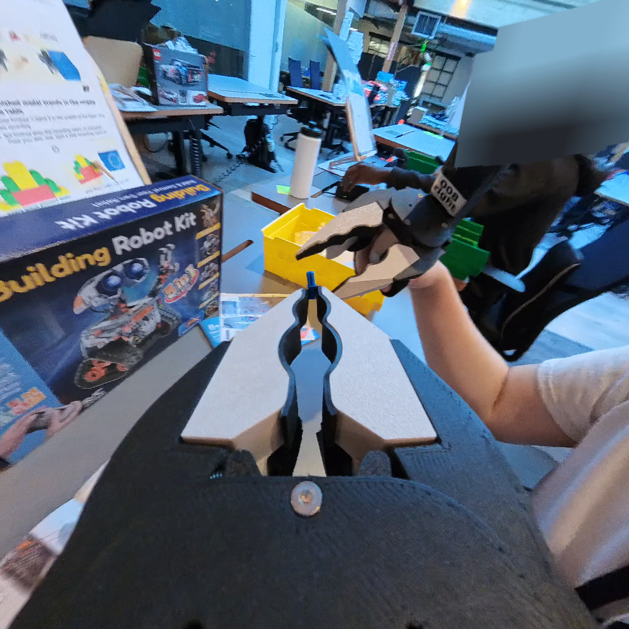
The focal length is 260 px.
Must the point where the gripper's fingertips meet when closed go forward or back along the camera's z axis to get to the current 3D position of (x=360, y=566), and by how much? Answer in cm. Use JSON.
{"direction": "back", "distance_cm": 11.1}

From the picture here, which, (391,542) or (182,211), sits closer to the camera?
(391,542)

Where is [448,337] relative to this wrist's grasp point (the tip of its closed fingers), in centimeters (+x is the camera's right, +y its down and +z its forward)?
(18.1, 4.5, 20.2)

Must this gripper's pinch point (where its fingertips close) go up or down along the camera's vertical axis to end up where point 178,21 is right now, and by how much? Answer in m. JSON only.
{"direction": "up", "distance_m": 4.047}

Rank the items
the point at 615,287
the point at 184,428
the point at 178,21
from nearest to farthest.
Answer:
1. the point at 184,428
2. the point at 615,287
3. the point at 178,21

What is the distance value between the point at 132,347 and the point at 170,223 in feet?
0.56

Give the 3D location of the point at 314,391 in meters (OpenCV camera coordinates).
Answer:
(0.000, 0.124, 0.425)

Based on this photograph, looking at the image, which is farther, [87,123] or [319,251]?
[87,123]

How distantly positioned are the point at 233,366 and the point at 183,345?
0.39 m

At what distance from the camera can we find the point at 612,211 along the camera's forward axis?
3.45 metres

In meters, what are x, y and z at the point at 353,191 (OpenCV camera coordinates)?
(0.151, -0.473, 1.015)

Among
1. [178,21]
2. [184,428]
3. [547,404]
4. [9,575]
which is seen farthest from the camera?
[178,21]

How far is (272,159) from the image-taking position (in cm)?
326.6

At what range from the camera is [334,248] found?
0.28 m

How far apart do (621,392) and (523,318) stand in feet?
3.05

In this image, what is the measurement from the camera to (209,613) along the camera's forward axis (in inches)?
1.50

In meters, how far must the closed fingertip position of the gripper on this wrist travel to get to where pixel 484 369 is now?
0.32

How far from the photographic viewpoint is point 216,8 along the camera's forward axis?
4.05 m

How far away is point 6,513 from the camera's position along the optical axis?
0.828ft

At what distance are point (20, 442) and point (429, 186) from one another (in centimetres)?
108.5

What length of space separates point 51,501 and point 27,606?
34.4 centimetres

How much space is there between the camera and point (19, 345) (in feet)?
0.73

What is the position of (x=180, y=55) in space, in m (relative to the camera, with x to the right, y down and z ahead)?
(-0.791, -1.522, 1.551)

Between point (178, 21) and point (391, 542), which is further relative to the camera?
point (178, 21)

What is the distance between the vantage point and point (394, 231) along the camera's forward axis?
274 mm

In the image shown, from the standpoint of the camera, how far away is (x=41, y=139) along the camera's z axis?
0.950 feet

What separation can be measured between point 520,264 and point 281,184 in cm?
97.4
